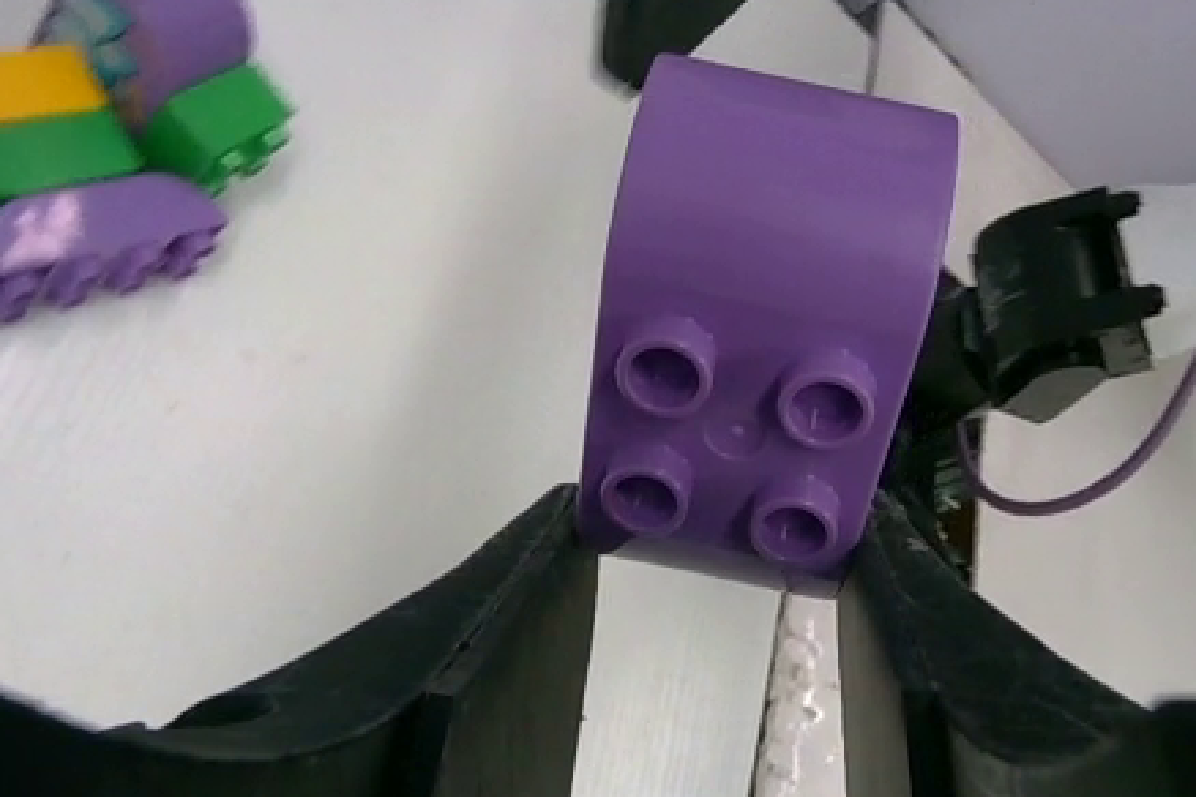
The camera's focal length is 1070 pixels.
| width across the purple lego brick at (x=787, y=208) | 0.030 meters |
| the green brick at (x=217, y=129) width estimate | 0.026 meters |
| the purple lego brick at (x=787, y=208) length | 0.053 meters |
